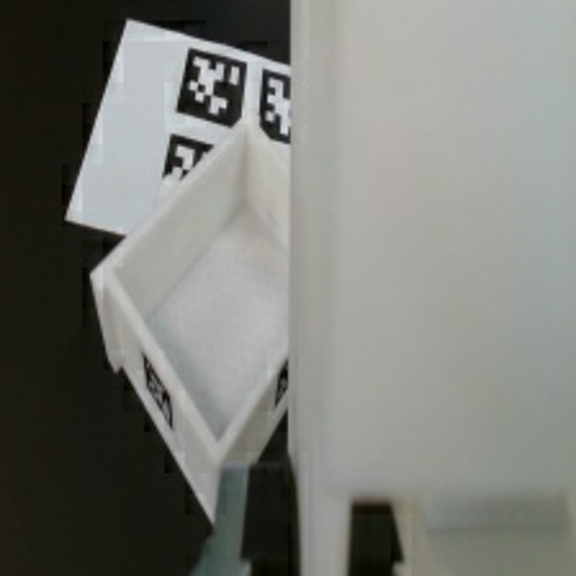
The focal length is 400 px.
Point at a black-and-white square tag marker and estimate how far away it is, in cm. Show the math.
Position in the image: (212, 86)
Edges: (184, 80), (241, 95)
Span in pixels = √((241 − 184)² + (95 − 80)²) = 59 px
Physical span ≈ 4.5 cm
Distance = focal length × physical span ÷ span in pixels = 400 × 4.5 ÷ 59 = 30.5 cm
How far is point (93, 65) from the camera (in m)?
0.311
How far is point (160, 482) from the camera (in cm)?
20.7
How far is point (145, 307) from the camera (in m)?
0.229
